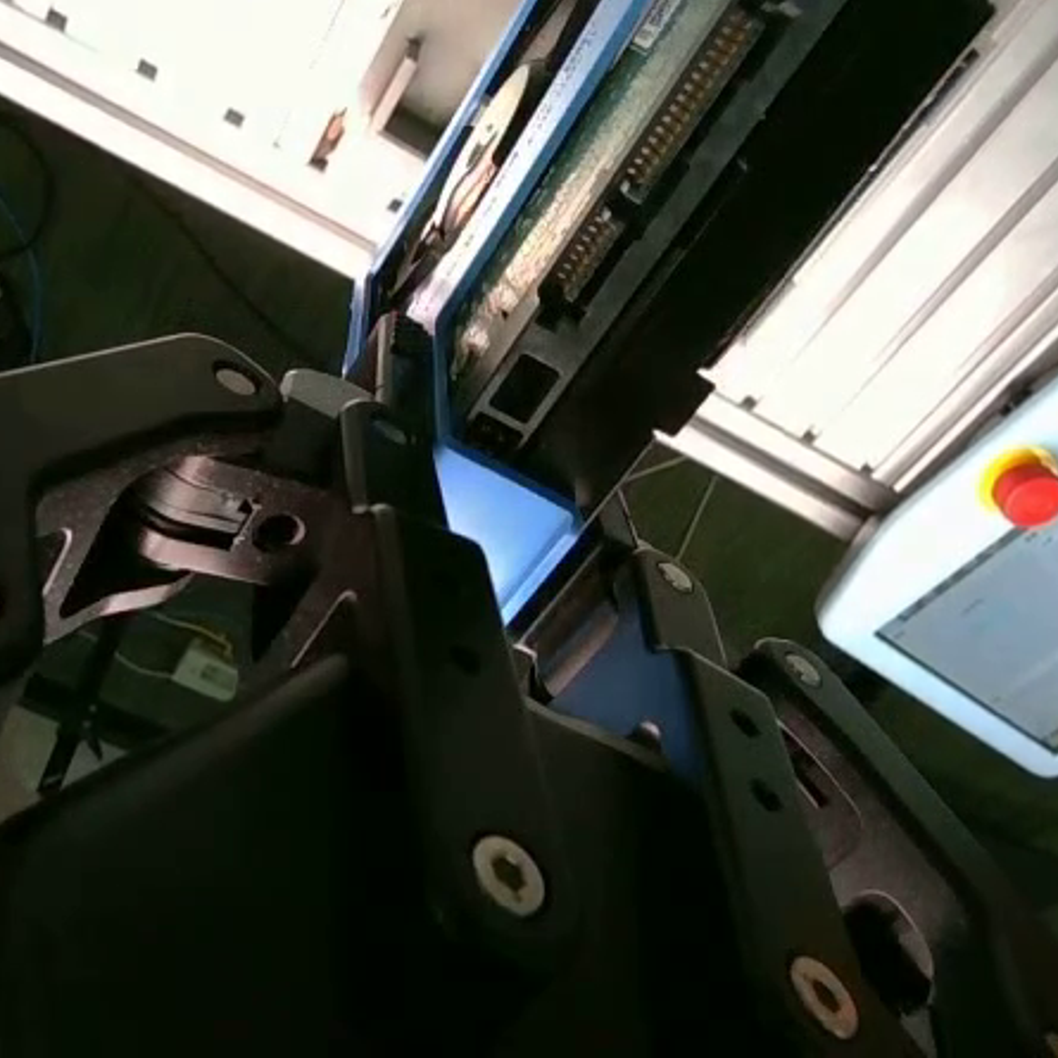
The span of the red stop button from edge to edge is 3.1 centimeters.
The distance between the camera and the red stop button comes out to 42.7 centimeters.
